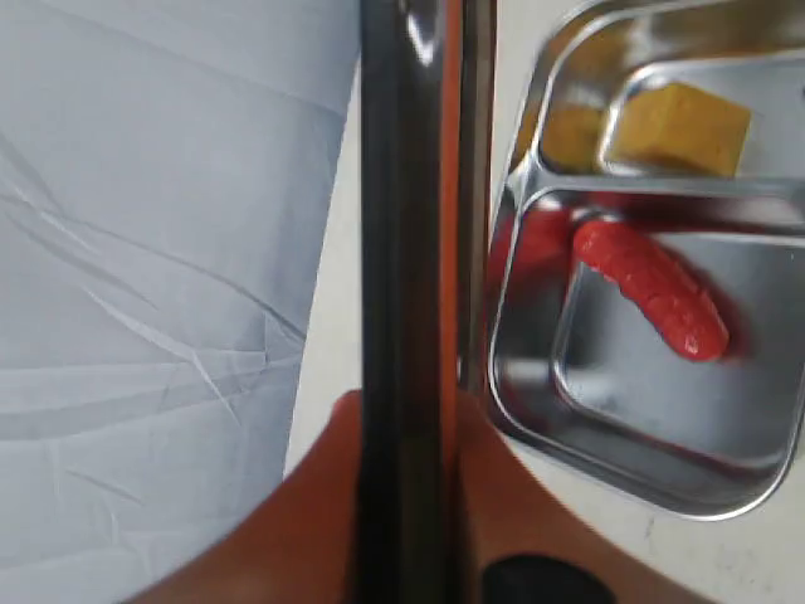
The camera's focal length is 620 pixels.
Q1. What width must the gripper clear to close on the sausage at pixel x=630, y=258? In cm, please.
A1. 2.8

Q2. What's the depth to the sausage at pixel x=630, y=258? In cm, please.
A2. 29.4

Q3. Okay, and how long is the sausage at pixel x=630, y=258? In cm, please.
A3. 8.8

